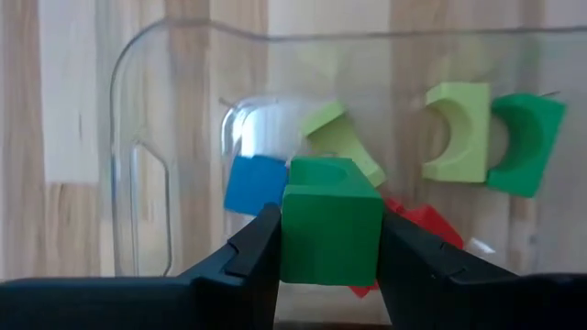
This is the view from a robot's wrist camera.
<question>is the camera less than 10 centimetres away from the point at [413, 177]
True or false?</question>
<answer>False.</answer>
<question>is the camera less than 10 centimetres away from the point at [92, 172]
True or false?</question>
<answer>False.</answer>
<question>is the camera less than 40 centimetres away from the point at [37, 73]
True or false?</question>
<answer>True.</answer>
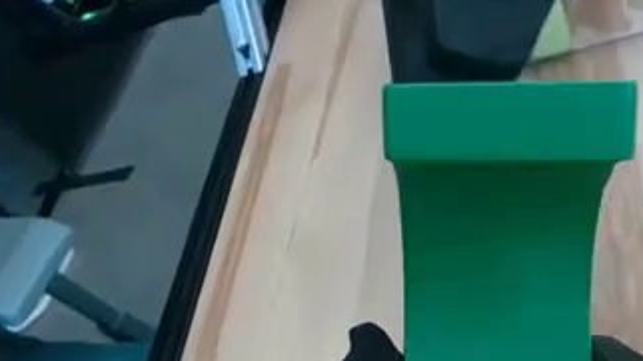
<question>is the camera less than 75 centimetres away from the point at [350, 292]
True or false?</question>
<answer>True.</answer>
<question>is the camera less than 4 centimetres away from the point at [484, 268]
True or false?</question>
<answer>False.</answer>
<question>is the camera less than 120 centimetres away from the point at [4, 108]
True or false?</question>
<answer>False.</answer>
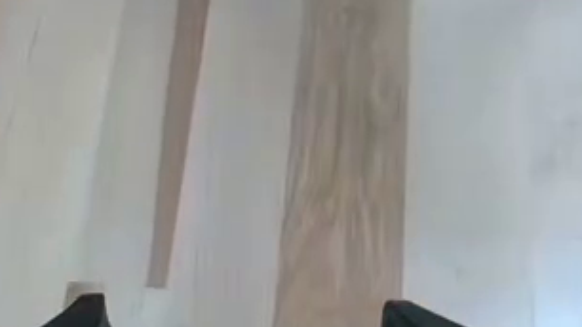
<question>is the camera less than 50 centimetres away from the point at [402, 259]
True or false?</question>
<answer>True.</answer>
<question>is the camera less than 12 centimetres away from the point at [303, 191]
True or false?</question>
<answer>False.</answer>
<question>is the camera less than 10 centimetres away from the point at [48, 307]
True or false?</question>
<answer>False.</answer>
